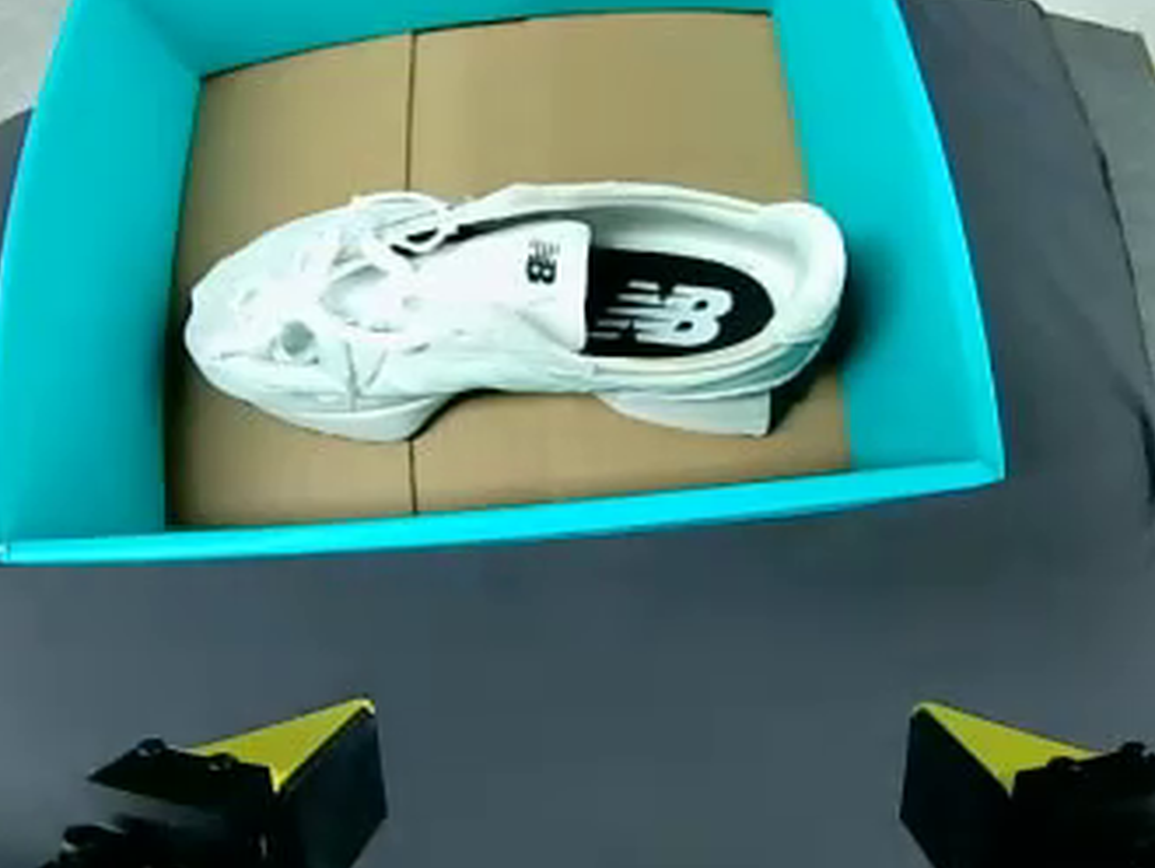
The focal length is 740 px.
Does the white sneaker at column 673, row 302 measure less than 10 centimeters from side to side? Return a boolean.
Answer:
True
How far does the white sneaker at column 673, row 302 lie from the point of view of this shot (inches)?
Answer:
11.9
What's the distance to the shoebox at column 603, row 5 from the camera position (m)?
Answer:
0.366
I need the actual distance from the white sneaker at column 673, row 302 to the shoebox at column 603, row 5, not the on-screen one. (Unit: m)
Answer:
0.206
